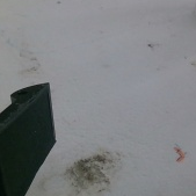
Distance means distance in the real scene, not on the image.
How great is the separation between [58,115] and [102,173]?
5.6 cm

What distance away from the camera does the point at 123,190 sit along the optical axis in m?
0.14

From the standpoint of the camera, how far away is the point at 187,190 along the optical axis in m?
0.13

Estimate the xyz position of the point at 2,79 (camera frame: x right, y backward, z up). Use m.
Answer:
(-0.075, -0.213, 0.015)

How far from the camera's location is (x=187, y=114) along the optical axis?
18.1 cm

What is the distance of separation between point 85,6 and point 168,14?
0.11 m

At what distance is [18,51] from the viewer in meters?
0.25

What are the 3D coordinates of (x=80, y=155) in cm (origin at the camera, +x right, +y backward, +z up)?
(-1.0, -15.4, -3.5)

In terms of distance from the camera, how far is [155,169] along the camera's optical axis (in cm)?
14.5

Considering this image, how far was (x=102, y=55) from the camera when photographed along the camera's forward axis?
9.64 inches

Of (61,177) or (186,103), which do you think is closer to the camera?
(61,177)

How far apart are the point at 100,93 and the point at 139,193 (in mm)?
87

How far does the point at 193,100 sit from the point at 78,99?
0.295 feet

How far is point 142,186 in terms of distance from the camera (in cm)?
13.8

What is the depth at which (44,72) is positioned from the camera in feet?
0.73

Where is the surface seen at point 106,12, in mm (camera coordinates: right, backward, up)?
(11, -327, 112)

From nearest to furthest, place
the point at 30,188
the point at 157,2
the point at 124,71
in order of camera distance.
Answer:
1. the point at 30,188
2. the point at 124,71
3. the point at 157,2

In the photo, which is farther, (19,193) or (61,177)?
(61,177)

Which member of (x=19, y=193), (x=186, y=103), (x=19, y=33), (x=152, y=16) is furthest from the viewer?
(x=152, y=16)

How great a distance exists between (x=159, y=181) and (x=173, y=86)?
0.304ft

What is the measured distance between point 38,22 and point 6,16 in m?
0.04

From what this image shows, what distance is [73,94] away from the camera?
199 millimetres
